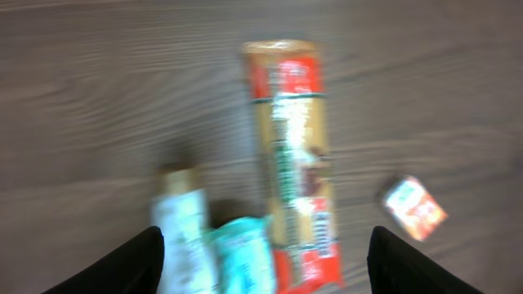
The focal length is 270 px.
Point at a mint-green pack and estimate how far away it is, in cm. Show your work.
Pixel: (240, 242)
Edge pixels: (220, 261), (270, 253)
Size in the image = √((270 − 220)² + (261 − 253)²) = 51 px
Real size ≈ 6.0 cm
Distance from the camera = focal length × real size / size in the image = 270 × 6.0 / 51 = 31.8 cm
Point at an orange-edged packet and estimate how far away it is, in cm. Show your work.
Pixel: (411, 204)
Edge pixels: (395, 185), (433, 230)
Size in the image = √((433 − 395)² + (230 − 185)²) = 59 px
Real size ≈ 7.4 cm
Distance from the camera = focal length × real size / size in the image = 270 × 7.4 / 59 = 33.9 cm
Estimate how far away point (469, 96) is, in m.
0.379
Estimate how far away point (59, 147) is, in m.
0.312
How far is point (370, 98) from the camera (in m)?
0.360
